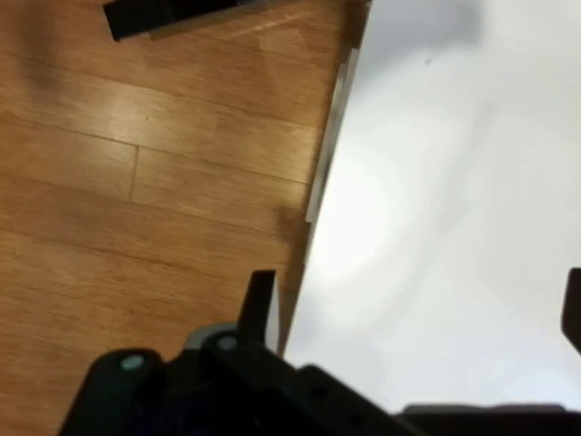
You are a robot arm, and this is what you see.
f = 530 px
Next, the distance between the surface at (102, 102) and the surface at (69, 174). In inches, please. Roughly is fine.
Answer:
8 in
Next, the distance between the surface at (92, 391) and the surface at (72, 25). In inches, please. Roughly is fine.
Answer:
52 in
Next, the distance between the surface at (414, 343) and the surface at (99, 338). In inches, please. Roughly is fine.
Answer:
42 in
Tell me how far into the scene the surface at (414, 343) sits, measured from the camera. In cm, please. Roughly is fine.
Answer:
55 cm
